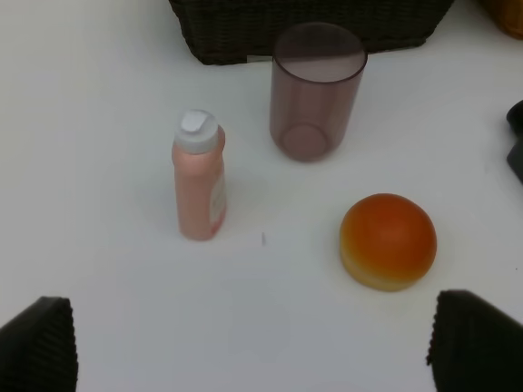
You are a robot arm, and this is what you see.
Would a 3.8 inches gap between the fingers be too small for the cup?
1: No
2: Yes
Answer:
1
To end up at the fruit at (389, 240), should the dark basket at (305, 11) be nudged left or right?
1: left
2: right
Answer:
2
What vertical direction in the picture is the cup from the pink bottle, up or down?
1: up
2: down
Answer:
1
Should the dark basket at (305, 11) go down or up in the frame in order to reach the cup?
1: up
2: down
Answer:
2
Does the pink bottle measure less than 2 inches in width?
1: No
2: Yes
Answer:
2
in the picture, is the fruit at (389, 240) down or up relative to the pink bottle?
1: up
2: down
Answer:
2
